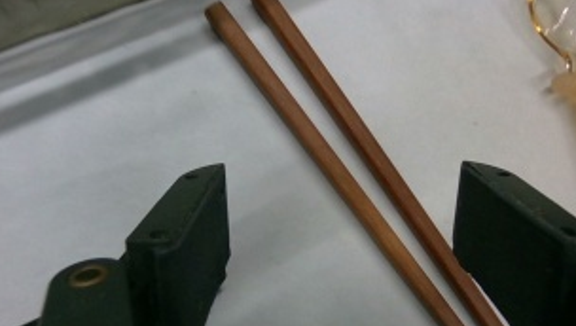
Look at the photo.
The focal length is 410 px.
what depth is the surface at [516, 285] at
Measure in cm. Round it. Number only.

8

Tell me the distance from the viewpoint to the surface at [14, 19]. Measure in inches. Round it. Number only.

5

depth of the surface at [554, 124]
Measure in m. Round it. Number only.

0.16

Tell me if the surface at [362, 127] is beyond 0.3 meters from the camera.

no

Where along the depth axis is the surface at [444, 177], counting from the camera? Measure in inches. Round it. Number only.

6

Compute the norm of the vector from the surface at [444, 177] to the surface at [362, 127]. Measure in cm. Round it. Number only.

4

